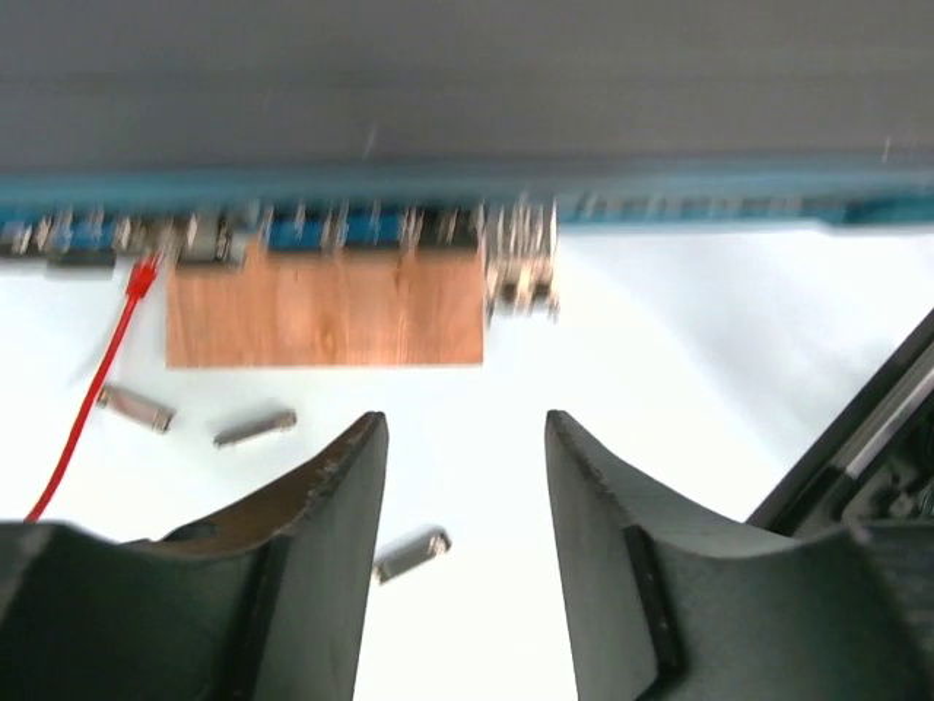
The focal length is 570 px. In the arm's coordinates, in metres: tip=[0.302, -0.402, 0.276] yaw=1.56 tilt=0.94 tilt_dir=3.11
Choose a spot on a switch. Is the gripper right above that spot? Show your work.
Switch: pixel (467, 88)
Spot straight below the gripper: (460, 400)
Offset right in the picture ≈ 0.000 m
Offset up in the picture ≈ 0.060 m
Picture right, in the arm's axes = (cos(yaw), sin(yaw)) = (cos(1.56), sin(1.56)) = (0.011, 1.000)
Picture up, in the arm's axes = (-sin(yaw), cos(yaw)) = (-1.000, 0.011)
Move = offset right * picture right + offset up * picture up = 0.000 * (0.011, 1.000) + 0.060 * (-1.000, 0.011) = (-0.060, 0.001) m
New position = tip + move = (0.302, -0.402) + (-0.060, 0.001) = (0.242, -0.401) m
Length of the move = sqrt((-0.060)^2 + 0.001^2) = 0.060 m
Lined up (within 0.02 m)? 0.060 >= 0.02, so no
